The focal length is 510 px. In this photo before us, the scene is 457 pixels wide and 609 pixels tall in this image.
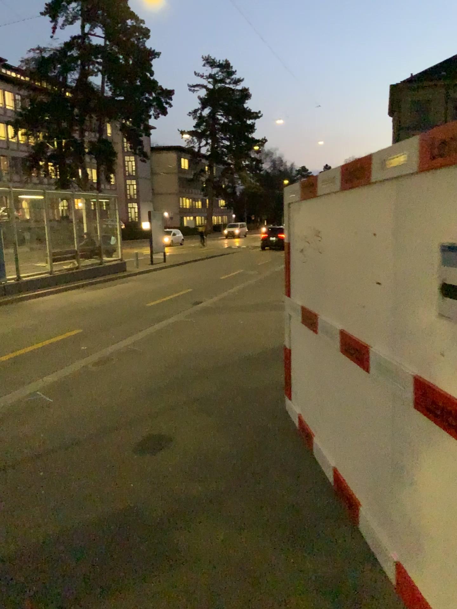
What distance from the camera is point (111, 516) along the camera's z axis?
3.17 metres

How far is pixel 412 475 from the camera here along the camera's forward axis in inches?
88.3

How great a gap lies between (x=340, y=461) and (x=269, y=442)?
953 millimetres

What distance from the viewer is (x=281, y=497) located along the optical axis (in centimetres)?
331

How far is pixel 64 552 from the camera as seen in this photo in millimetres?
2838

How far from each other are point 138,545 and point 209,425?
1.68 metres

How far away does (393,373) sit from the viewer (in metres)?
2.42

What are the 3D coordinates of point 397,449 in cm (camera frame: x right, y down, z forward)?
(80, 72, 239)

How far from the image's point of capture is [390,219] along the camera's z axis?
7.75 ft

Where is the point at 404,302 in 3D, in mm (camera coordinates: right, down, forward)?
(793, 19, 2264)

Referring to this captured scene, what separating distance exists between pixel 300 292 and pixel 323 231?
720mm

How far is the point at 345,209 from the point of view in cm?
303

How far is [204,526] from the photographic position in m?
3.03

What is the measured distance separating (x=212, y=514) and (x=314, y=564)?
0.75 m

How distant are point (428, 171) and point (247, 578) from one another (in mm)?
2125

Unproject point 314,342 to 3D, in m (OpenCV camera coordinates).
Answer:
(0.65, 0.34, 3.81)

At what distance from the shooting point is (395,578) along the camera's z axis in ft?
8.02

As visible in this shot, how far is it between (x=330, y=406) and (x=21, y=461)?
7.85ft
